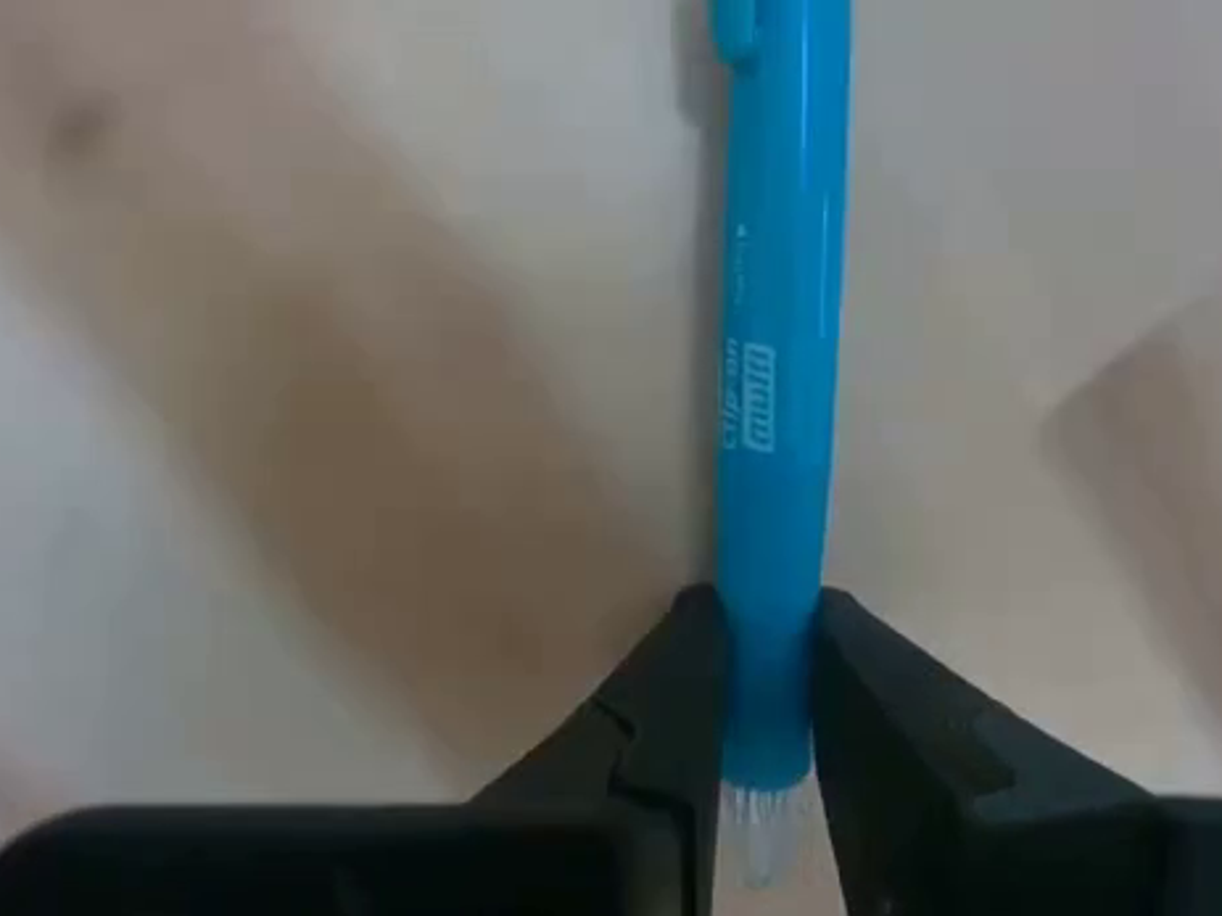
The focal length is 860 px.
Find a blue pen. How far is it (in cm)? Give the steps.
Pixel: (771, 175)
Opposite edges: (721, 439), (830, 439)
Size in the image = 830 - 721 = 109 px
Actual size ≈ 1.2 cm
Depth = focal length × actual size / size in the image = 860 × 1.2 / 109 = 9.5 cm
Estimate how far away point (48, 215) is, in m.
0.089
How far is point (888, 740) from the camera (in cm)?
7.0
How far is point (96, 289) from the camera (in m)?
0.090
